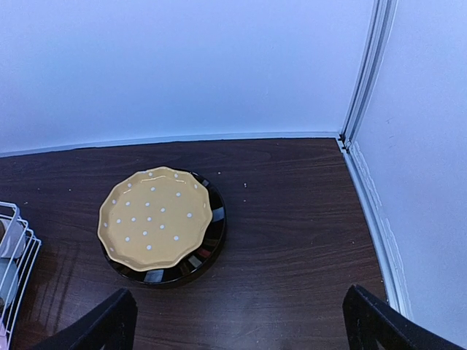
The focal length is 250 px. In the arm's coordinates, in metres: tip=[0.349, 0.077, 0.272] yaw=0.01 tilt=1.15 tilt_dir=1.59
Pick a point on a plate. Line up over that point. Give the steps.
Plate: at (156, 215)
Where the gripper would land: (248, 342)
Gap right in the picture ≈ -0.145 m
Gap up in the picture ≈ 0.193 m
Picture right, in the arm's axes = (cos(yaw), sin(yaw)) = (cos(0.01), sin(0.01)) = (1.000, 0.010)
Picture up, in the arm's axes = (-sin(yaw), cos(yaw)) = (-0.010, 1.000)
Move = gap right × picture right + gap up × picture up = -0.145 × (1.000, 0.010) + 0.193 × (-0.010, 1.000) = (-0.147, 0.192) m
New position = tip + move = (0.349, 0.077) + (-0.147, 0.192) = (0.202, 0.269) m
Length of the move = √((-0.147)² + 0.192²) = 0.242 m
Lined up already (within 0.02 m)? 0.242 ≥ 0.02, so no
